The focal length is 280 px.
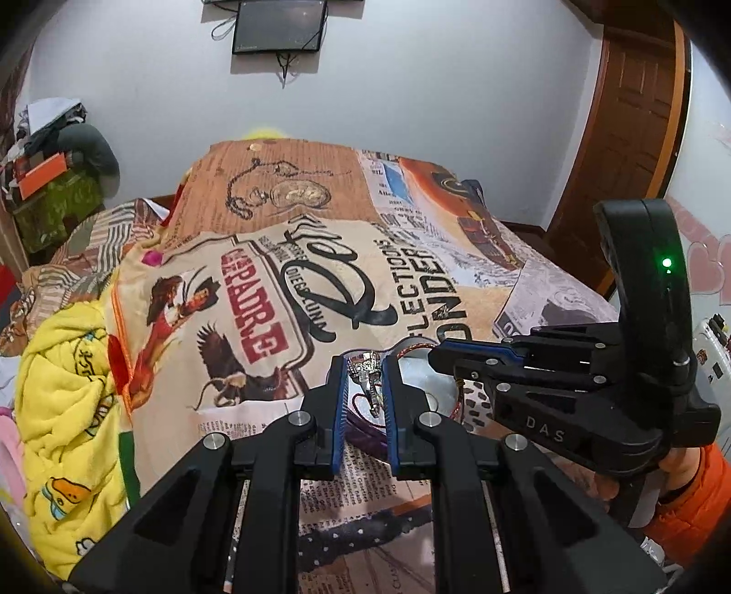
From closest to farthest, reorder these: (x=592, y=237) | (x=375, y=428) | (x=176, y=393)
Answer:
1. (x=375, y=428)
2. (x=176, y=393)
3. (x=592, y=237)

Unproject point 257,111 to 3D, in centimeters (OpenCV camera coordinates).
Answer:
(-53.1, -88.5, 107.3)

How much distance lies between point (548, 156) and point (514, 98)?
0.578 m

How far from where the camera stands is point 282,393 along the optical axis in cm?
20.3

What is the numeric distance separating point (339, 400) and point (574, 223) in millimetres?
2287

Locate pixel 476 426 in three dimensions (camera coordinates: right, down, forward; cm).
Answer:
(9.3, 11.2, 20.6)

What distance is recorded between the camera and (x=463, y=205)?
67.7cm

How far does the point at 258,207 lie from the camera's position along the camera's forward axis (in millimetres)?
499

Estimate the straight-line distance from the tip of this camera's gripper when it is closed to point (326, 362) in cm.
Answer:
10.7

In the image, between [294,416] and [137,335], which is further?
[137,335]

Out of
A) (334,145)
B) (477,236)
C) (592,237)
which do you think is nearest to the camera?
(477,236)

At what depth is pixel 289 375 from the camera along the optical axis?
21.5cm

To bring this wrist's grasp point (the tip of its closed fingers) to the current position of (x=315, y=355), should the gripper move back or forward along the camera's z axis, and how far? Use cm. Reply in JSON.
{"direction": "forward", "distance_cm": 10.2}

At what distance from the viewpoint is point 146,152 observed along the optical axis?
0.983m

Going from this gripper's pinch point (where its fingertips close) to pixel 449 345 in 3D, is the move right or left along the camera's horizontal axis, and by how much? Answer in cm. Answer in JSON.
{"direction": "right", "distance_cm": 5.5}

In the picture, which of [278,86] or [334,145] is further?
[278,86]

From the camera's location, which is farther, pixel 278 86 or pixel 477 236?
pixel 278 86

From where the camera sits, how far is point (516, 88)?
3.951 ft

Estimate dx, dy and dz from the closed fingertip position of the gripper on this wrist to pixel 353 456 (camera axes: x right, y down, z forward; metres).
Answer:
(-0.009, 0.075, 0.037)

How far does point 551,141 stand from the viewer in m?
1.496

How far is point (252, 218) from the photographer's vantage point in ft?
1.554

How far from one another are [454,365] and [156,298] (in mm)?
362

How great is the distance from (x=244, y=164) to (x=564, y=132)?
2194 millimetres

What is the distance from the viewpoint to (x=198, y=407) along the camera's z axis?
19.0cm

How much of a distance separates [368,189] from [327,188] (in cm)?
9.7

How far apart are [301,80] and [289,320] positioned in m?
1.323

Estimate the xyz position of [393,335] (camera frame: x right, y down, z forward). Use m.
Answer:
(0.024, 0.039, 0.264)
